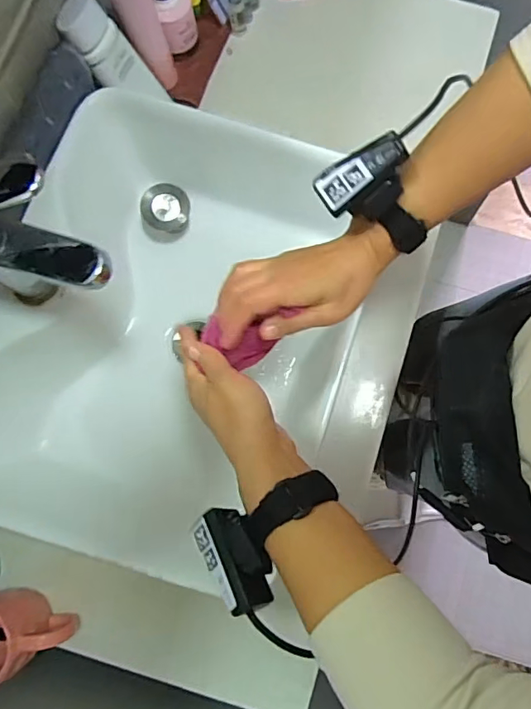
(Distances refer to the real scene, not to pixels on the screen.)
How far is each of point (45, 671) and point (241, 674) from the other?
22.1 centimetres

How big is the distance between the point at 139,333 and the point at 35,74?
28.9cm

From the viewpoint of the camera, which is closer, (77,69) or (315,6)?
(77,69)

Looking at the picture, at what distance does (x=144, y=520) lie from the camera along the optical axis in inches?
20.23

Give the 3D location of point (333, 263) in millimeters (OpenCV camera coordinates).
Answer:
(56, -71, 388)

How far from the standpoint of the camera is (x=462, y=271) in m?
1.35

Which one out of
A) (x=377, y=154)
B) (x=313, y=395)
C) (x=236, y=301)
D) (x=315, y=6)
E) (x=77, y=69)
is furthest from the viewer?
(x=315, y=6)

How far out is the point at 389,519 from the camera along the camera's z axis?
1.23 m

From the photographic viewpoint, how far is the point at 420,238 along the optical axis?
15.19 inches

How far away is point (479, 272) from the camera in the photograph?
4.415 ft

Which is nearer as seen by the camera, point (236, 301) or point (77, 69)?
point (236, 301)

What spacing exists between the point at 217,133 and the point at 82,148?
5.90 inches

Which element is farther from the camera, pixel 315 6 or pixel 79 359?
pixel 315 6

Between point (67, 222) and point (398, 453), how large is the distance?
583mm

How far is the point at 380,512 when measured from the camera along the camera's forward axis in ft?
4.07

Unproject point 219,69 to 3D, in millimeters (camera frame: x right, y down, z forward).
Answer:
(-59, -399, 716)

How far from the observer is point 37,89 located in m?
0.55

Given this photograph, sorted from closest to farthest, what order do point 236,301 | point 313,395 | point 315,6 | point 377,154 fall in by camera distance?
point 377,154, point 236,301, point 313,395, point 315,6

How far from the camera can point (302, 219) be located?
2.045 feet

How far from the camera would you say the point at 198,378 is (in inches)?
15.75

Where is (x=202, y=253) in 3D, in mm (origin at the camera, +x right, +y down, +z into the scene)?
(-78, -129, 657)

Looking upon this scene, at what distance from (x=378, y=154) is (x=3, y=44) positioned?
15.61 inches

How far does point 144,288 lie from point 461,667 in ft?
1.76
